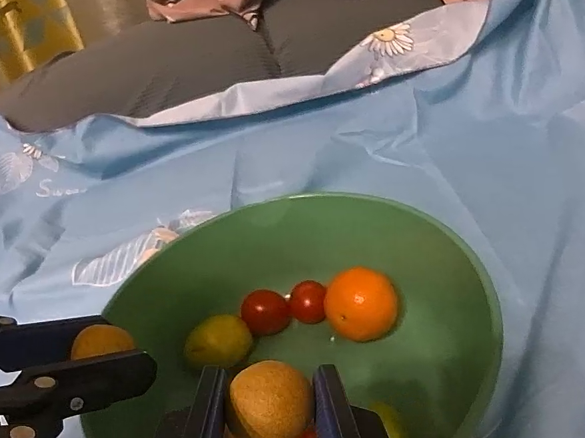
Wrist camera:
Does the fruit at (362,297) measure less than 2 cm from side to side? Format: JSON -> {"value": false}
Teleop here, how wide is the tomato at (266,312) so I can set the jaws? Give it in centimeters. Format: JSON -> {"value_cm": 3.3}
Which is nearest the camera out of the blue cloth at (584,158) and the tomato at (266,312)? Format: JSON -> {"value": "tomato"}
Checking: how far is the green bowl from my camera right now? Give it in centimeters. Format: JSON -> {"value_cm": 21.4}
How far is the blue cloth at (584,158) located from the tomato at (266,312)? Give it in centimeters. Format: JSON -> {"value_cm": 38.1}
